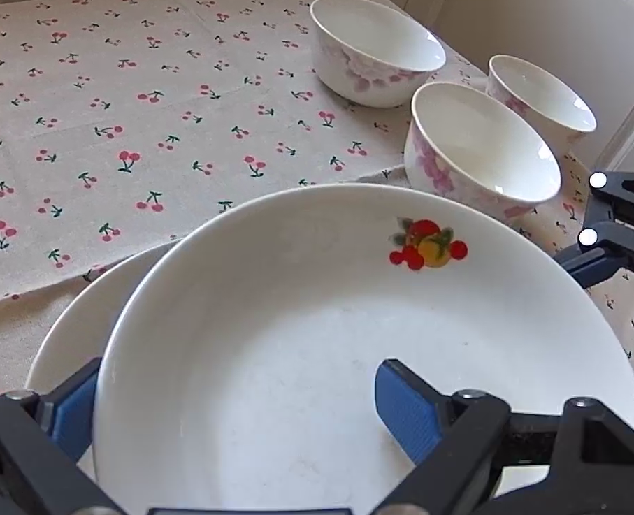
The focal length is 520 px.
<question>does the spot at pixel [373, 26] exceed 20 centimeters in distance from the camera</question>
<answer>yes</answer>
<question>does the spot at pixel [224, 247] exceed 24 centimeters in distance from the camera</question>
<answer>no</answer>
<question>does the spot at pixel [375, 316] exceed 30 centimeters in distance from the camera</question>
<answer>no</answer>
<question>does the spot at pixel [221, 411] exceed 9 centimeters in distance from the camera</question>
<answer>yes</answer>
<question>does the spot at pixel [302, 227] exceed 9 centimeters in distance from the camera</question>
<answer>yes</answer>
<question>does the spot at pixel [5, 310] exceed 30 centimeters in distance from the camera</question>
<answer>no</answer>
